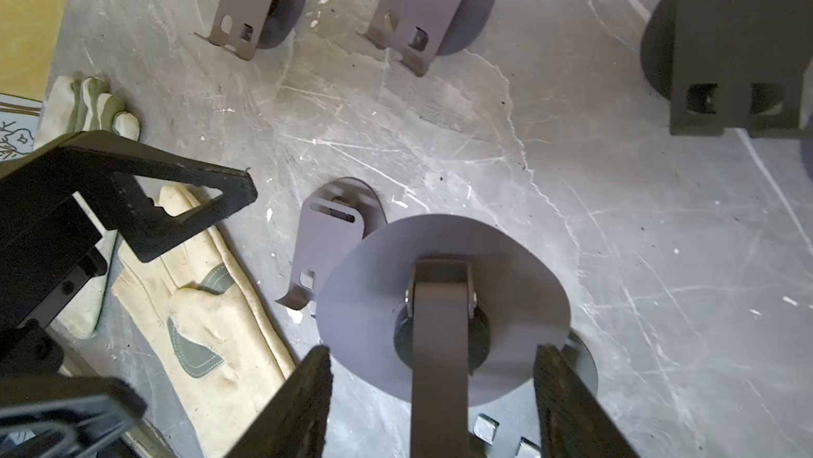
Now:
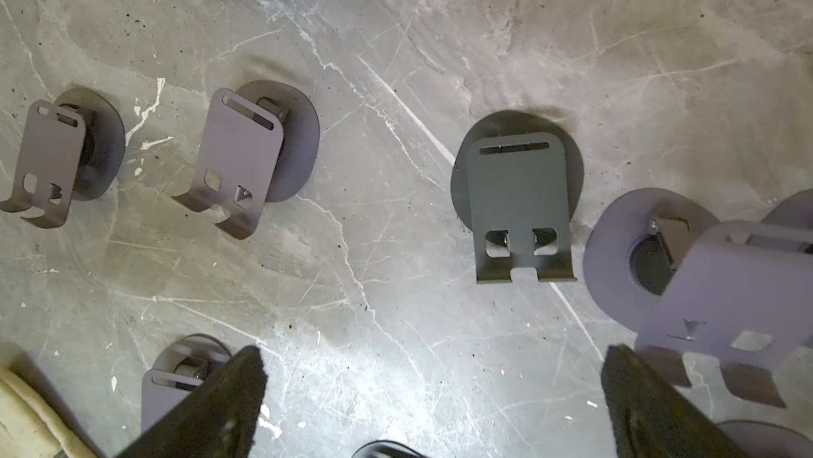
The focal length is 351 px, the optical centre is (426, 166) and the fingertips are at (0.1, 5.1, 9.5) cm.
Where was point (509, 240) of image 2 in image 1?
[717, 96]
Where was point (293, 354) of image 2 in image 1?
[441, 206]
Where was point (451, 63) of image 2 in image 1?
out of view
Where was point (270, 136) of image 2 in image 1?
out of view
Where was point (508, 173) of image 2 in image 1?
[731, 18]
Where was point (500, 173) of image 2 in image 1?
[719, 17]
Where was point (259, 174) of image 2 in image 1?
[440, 14]
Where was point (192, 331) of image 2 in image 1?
[345, 175]
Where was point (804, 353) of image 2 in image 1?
out of view
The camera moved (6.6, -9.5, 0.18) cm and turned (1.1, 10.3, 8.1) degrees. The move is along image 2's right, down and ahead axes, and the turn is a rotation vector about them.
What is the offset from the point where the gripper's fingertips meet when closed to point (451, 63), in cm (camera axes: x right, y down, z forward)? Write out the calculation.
Match in image 1: out of view, so can't triangulate
Estimated depth ~ 24.0 cm
Right of the camera ~ 1.7 cm
Down from the camera ~ -6.6 cm
Offset = (right, down, depth) - fingertips = (1.7, -6.6, 24.0) - (0.1, 5.1, 9.5) = (1.6, -11.7, 14.5) cm
Would closing now pinch that exact spot? no
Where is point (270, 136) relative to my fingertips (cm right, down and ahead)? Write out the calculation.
Match in image 1: out of view, so can't triangulate
Estimated depth ~ 23.1 cm
Right of the camera ~ -10.3 cm
Down from the camera ~ -1.8 cm
Offset = (right, down, depth) - fingertips = (-10.3, -1.8, 23.1) - (0.1, 5.1, 9.5) = (-10.4, -6.9, 13.6) cm
Would closing now pinch that exact spot? no
